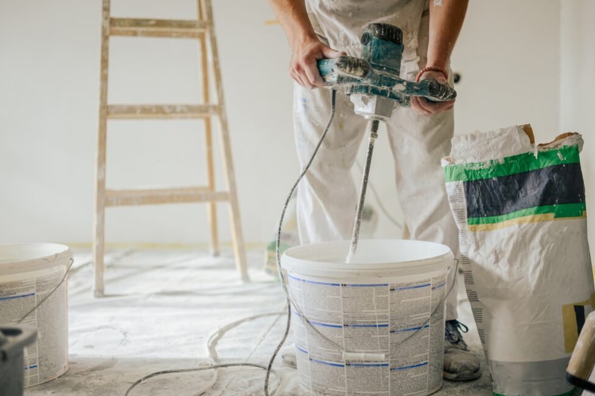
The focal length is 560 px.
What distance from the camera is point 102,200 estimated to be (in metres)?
2.00

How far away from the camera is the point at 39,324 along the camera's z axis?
1115 mm

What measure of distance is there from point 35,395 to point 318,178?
747 mm

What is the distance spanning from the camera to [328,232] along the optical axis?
1.35 meters

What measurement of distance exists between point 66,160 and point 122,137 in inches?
13.3

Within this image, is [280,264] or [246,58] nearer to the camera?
[280,264]

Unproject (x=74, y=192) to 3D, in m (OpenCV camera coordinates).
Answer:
(-1.20, -0.03, 3.01)

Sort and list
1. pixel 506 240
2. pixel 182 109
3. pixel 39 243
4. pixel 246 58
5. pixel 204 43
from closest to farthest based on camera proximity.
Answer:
pixel 506 240 < pixel 39 243 < pixel 182 109 < pixel 204 43 < pixel 246 58

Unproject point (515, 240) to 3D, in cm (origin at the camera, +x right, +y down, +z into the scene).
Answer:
(38, 7, 96)

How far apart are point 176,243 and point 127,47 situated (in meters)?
1.07

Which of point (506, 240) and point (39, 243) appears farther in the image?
point (39, 243)

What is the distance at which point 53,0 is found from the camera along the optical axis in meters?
2.95

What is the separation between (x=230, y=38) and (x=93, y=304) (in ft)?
5.20

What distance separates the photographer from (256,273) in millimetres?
2343

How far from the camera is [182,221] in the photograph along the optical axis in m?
2.99

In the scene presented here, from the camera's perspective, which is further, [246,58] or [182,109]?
[246,58]

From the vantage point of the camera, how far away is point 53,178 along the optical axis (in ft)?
9.89

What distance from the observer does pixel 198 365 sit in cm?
125

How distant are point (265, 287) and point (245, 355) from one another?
0.75m

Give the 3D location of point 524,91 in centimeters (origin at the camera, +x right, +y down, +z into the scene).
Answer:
(106, -50, 261)

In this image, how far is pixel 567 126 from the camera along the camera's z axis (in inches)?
96.7

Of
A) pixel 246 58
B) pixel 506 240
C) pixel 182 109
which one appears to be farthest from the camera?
pixel 246 58

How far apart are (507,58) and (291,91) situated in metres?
1.06
